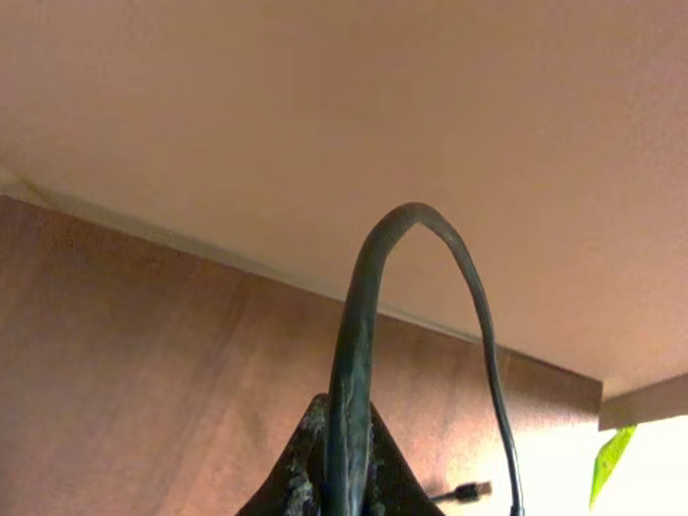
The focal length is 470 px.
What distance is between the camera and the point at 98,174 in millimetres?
486

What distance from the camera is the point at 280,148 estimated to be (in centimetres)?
31.8

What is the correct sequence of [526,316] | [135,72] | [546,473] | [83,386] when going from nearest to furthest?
[135,72] < [526,316] < [546,473] < [83,386]

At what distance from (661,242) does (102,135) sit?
42.6 centimetres

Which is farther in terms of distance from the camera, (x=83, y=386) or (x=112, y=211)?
(x=112, y=211)

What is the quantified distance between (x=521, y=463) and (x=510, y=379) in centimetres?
8.2

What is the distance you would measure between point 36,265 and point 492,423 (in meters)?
0.564

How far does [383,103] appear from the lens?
23.8 centimetres

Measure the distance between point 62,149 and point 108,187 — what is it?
0.058 meters

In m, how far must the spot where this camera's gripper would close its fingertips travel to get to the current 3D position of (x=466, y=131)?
0.179

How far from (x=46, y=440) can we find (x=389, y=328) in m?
0.379

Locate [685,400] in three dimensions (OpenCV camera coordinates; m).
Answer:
(0.288, 0.120, 0.388)

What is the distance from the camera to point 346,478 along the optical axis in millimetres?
64

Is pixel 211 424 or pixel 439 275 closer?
pixel 439 275

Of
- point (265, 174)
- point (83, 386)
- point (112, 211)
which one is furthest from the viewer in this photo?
point (112, 211)

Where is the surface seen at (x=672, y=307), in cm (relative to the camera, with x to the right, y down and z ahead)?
(22.0, 3.3, 30.8)

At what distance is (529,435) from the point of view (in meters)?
0.463

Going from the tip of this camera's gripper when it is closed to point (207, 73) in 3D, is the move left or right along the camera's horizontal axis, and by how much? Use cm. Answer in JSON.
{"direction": "left", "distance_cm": 8.2}

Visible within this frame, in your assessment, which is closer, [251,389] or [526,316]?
[526,316]

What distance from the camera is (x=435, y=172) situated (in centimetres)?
27.2

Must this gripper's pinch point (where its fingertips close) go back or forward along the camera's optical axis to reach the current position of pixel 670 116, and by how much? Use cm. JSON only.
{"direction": "forward", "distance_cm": 8.3}

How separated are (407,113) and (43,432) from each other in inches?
19.71

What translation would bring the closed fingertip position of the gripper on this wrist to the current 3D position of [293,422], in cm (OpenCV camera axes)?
(-5.2, 13.4, 38.2)

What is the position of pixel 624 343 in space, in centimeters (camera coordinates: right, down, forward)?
(23.1, 7.0, 38.0)

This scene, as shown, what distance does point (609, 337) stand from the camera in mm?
381

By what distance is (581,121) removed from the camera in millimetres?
197

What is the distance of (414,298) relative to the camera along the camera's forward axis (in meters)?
0.478
